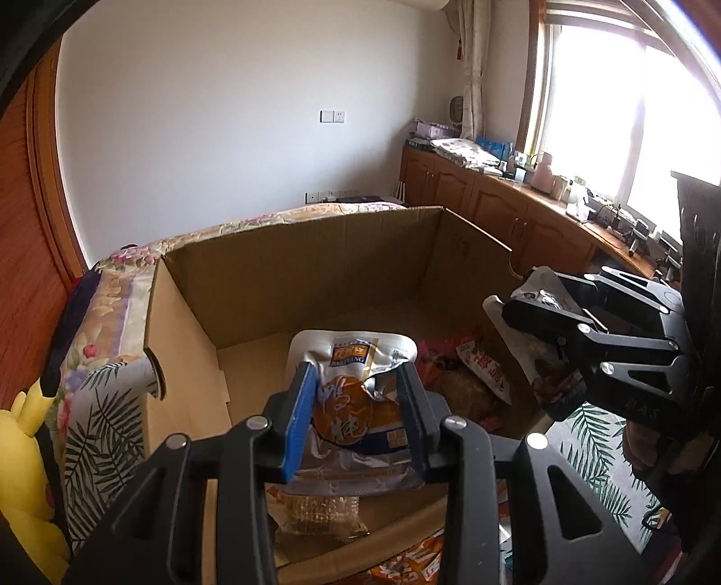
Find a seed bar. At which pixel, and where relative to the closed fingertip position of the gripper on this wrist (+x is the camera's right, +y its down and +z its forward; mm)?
(322, 513), offset (-22, 102, 5)

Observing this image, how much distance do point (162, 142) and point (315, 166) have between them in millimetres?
1081

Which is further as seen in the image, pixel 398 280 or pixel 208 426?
pixel 398 280

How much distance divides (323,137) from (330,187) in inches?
15.55

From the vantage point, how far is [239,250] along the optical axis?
0.726 feet

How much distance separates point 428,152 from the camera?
1690 mm

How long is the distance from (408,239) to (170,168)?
1.771m

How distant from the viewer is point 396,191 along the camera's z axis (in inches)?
84.53

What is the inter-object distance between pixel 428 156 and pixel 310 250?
1.795 metres

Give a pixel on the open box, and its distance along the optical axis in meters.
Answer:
[293,275], 0.263 meters

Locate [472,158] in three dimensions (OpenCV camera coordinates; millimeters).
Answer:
(674, -833, 1392)

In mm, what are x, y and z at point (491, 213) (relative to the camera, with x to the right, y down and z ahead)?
(745, -476, 1373)

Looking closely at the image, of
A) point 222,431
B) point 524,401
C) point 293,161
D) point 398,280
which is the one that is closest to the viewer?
point 222,431

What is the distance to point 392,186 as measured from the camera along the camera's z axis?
2.120 m

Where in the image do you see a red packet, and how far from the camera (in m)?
(482, 365), 0.243 m

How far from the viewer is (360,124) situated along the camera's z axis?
168.0cm

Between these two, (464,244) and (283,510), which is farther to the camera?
(464,244)

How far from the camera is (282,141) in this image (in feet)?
5.102

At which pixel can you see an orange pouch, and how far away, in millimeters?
(356,405), 108 millimeters

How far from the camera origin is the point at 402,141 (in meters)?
1.879

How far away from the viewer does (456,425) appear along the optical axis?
0.074 meters
